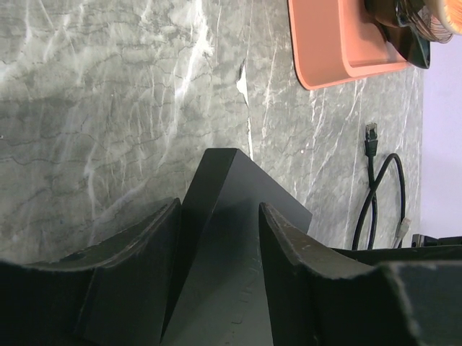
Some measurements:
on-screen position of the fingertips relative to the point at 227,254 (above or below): Above.
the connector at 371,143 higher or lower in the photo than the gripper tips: Higher.
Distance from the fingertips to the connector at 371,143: 28 centimetres.
